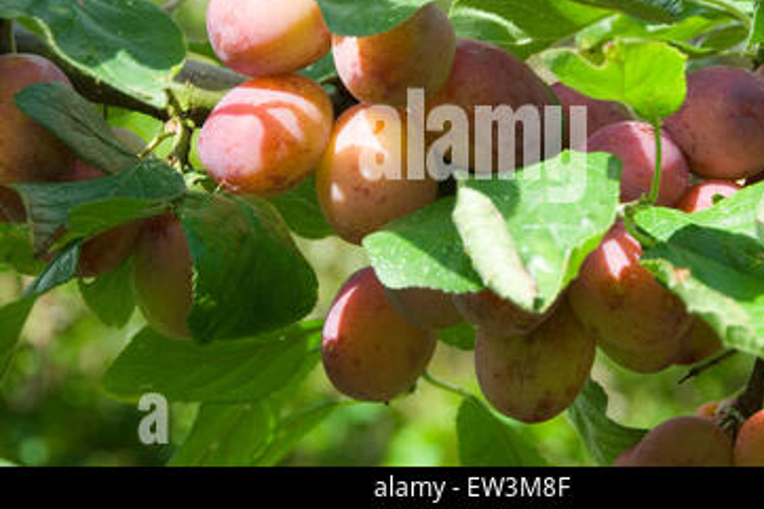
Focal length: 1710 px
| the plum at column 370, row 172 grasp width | 1.4 inches |
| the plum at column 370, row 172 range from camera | 19.9 inches |
